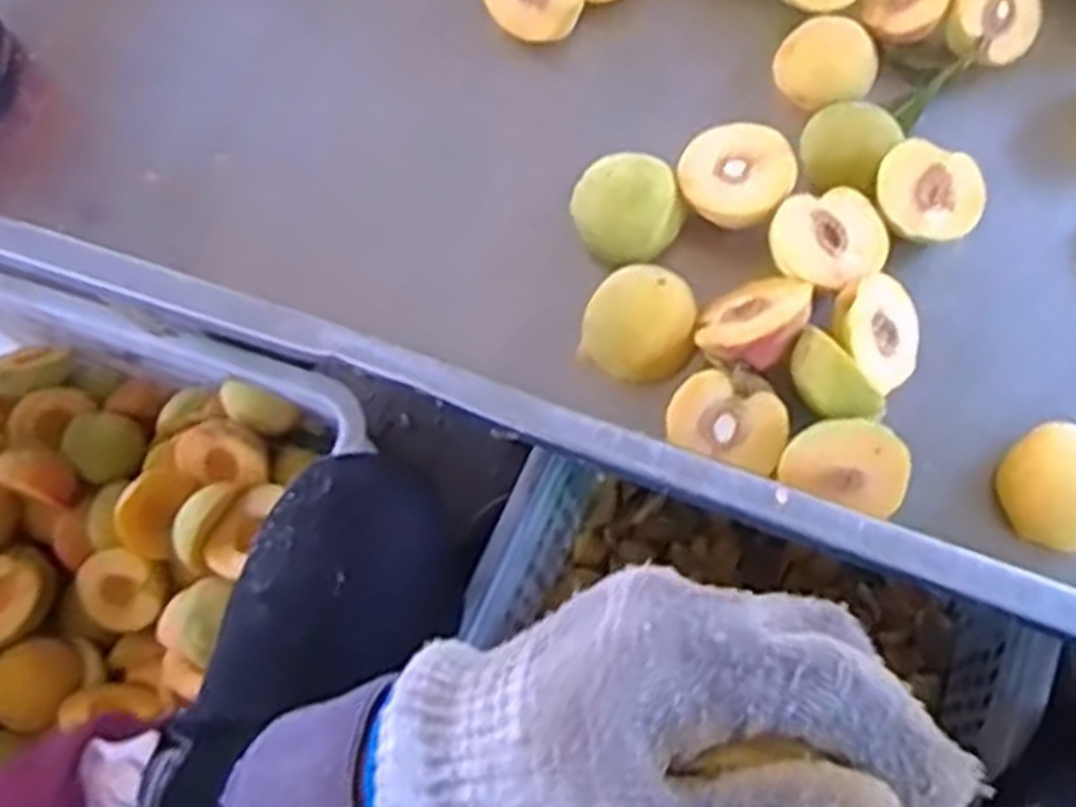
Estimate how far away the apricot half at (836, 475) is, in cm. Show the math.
Endpoints: (788, 443), (908, 488)
Actual size ≈ 6.7 cm
Apparent size = √((908 − 788)² + (488 − 443)²) = 128 px
Focal length ≈ 1070 px
Depth = focal length × actual size ÷ apparent size = 1070 × 6.7 ÷ 128 = 56.0 cm
